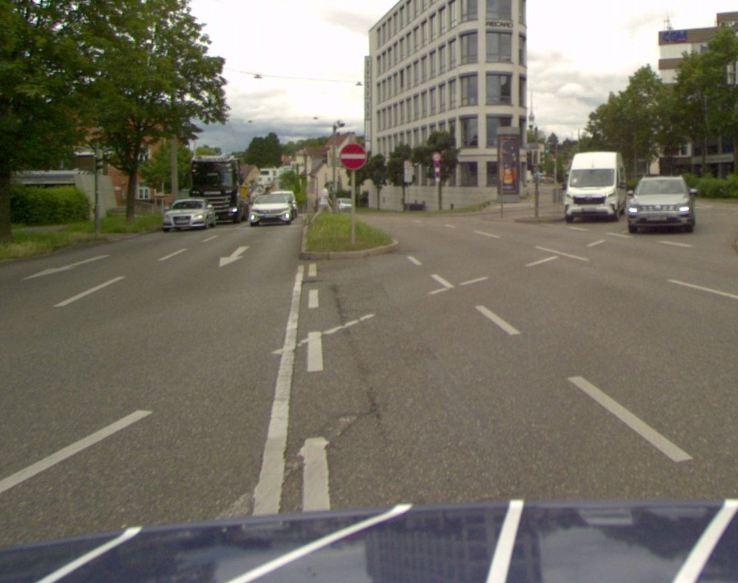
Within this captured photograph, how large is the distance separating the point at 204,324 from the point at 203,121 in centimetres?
2831

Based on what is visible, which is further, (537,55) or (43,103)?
(537,55)

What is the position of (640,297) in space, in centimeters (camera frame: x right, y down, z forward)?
(369, 13, 817)

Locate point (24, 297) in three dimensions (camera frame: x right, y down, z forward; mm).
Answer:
(-5324, -47, 12146)

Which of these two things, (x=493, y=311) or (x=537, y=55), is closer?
(x=493, y=311)

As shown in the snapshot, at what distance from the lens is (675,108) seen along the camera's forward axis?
5363cm

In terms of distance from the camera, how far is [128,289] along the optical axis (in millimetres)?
12075

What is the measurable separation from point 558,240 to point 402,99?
55.5m

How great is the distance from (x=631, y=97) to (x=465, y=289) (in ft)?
228

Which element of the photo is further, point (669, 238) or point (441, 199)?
point (441, 199)

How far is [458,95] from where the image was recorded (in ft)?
167

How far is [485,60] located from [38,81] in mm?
37105

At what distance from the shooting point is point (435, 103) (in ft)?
192

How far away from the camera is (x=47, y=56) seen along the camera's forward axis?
19.6m

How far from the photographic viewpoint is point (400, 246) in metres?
16.9

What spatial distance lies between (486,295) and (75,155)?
1585cm

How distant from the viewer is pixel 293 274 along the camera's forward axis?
12605 millimetres

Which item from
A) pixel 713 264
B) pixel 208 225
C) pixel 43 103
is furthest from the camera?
pixel 208 225

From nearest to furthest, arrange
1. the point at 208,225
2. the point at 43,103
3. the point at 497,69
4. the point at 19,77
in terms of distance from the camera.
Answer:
the point at 19,77
the point at 43,103
the point at 208,225
the point at 497,69

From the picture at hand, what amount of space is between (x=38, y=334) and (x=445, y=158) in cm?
4135

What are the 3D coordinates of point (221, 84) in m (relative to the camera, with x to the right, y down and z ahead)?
(-7.09, -10.56, 33.77)

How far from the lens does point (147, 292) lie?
11.7 m

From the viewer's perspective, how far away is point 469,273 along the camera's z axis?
11.6 metres
